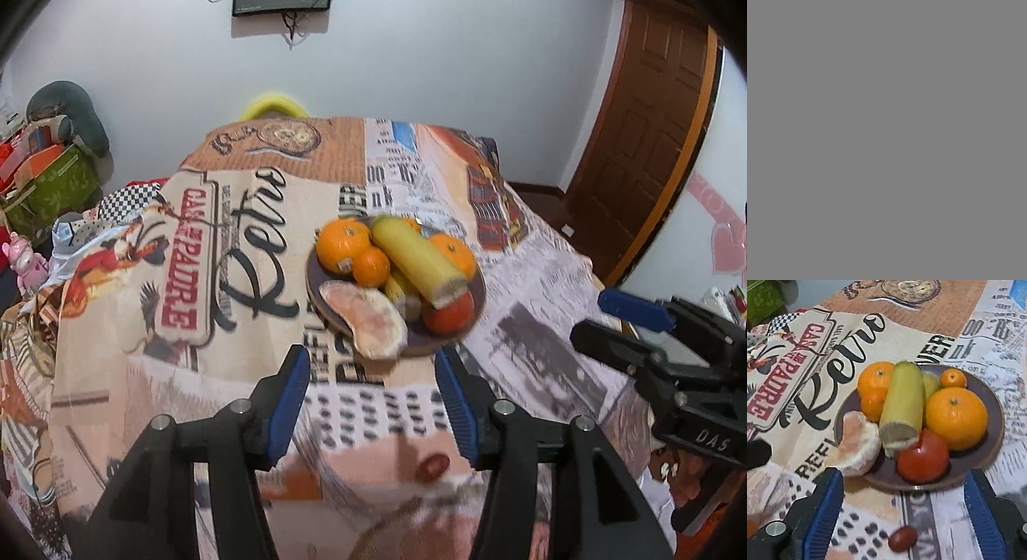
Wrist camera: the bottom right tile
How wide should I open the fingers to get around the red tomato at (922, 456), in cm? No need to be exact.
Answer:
5 cm.
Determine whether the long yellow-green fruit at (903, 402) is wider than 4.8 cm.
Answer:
No.
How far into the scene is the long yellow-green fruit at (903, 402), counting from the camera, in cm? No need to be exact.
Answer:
24 cm.
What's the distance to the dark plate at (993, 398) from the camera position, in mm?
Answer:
322 mm.
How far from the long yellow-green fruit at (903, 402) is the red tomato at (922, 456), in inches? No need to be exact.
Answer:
2 in.
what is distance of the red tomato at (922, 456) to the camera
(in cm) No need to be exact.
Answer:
24 cm.
